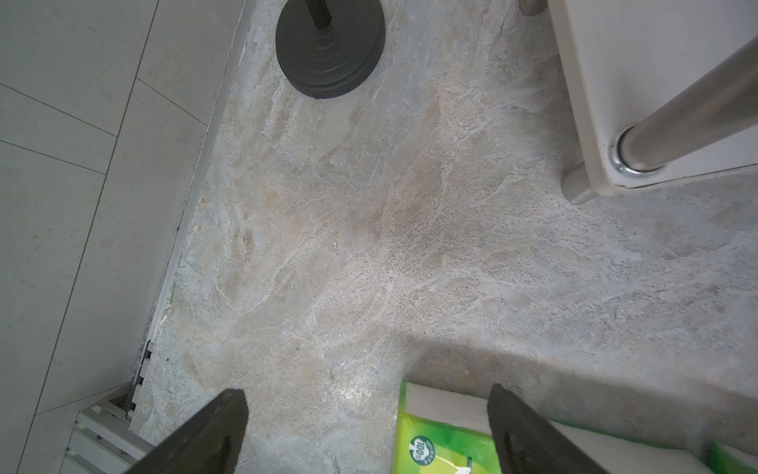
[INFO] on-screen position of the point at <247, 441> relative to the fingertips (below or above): below
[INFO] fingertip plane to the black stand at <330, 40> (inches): 9.5
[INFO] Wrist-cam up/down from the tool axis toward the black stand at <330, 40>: up
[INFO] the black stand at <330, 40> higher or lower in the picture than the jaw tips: higher
